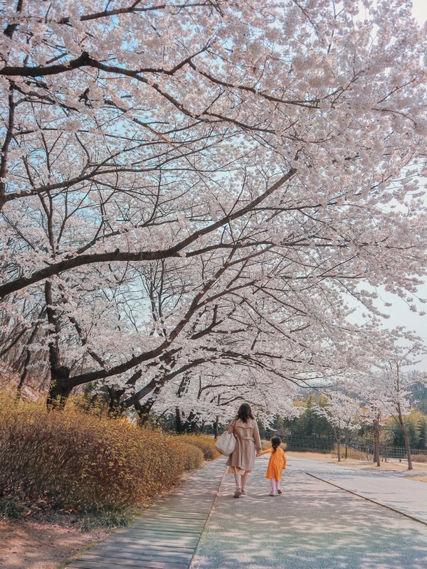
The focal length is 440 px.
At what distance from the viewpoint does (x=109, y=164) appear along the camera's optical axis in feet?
19.8

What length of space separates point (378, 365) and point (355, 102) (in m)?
9.21

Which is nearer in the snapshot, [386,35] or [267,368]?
[386,35]

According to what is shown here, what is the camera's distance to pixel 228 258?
8.10 metres

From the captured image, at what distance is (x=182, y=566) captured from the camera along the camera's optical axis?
328 cm

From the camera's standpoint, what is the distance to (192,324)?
11914 millimetres

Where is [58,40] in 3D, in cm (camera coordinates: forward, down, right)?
(461, -255, -162)

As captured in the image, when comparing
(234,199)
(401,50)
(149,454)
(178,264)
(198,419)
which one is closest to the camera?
(401,50)

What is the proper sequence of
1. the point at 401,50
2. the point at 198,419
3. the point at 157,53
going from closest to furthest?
1. the point at 401,50
2. the point at 157,53
3. the point at 198,419

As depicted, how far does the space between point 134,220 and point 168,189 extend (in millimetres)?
1969

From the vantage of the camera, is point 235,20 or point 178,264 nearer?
point 235,20

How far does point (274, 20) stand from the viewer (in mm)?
4023

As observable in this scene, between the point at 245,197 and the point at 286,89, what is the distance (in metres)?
4.85

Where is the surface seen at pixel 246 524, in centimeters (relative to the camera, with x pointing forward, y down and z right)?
(514, 280, 39)

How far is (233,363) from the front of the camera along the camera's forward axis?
12.5 meters

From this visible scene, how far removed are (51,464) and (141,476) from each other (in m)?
1.13

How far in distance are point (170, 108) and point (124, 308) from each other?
437 inches

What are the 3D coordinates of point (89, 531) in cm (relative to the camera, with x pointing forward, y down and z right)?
(434, 243, -122)

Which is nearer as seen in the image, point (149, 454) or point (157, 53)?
point (157, 53)

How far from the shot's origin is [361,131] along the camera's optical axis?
4.39 m

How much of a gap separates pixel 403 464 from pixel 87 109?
37.0 metres

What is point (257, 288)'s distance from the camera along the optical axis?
30.4 feet

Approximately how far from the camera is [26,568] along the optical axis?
3.03 m
